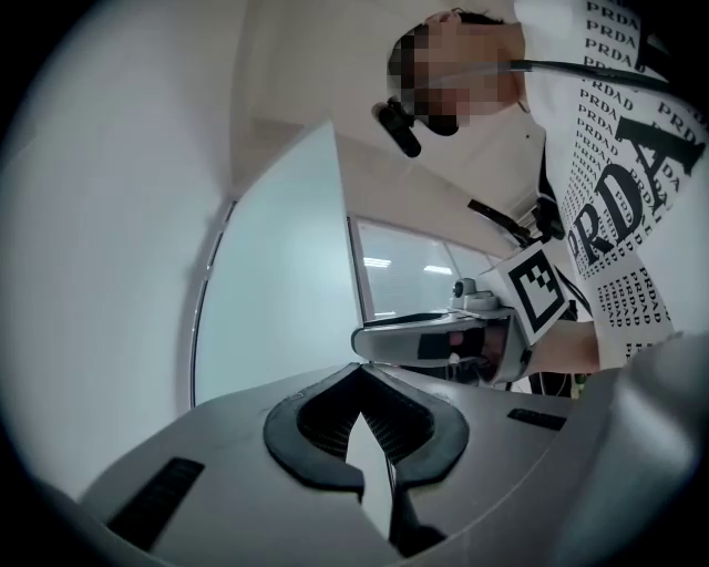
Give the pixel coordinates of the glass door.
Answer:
(277,289)

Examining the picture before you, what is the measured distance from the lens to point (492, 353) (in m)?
0.101

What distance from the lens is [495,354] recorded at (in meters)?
0.100

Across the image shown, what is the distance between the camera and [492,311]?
103 millimetres

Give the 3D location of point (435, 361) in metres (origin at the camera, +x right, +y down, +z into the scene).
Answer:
(0.053, 0.052, 0.098)

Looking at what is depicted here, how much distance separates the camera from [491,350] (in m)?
0.101

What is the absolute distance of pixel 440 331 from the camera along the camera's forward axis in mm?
98

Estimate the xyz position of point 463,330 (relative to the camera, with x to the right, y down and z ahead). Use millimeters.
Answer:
(73, 33, 99)

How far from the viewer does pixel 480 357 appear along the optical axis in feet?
0.340

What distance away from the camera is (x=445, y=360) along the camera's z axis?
0.317ft

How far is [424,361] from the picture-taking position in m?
0.099
